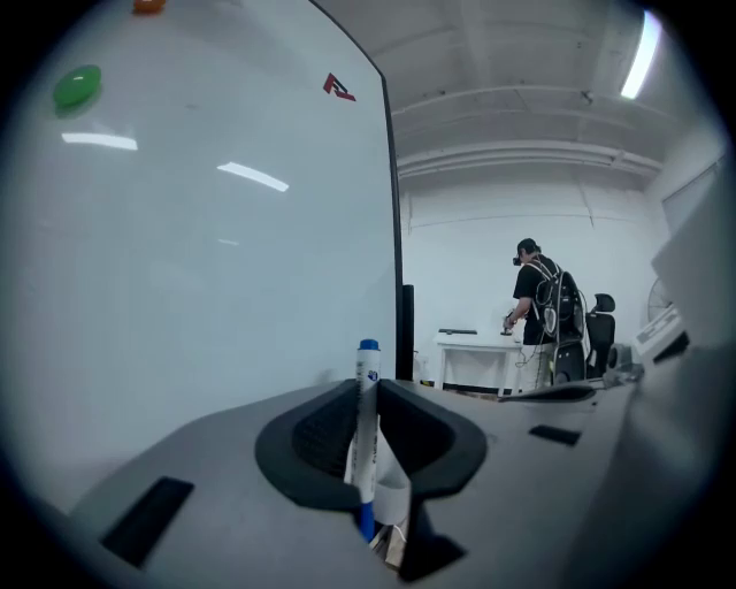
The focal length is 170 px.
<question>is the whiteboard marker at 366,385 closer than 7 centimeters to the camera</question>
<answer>No.</answer>
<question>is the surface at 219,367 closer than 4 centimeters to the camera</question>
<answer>No.</answer>
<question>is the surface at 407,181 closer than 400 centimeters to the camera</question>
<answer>Yes.</answer>
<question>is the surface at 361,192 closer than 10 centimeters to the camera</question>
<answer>No.</answer>
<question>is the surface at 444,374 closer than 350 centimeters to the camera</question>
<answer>Yes.</answer>
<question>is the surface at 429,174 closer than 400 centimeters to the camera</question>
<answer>Yes.</answer>
